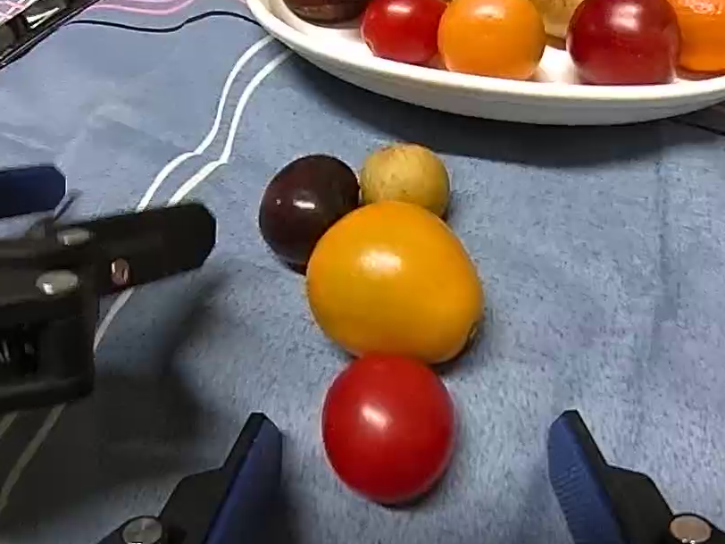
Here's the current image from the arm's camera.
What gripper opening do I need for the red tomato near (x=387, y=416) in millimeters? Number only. 27
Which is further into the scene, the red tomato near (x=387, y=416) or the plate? plate
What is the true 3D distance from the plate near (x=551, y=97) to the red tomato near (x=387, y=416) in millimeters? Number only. 98
